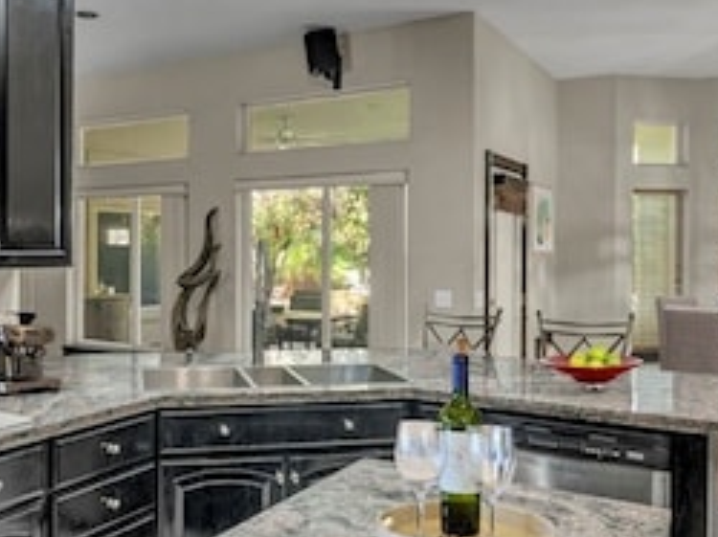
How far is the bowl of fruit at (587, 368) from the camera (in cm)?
288.9
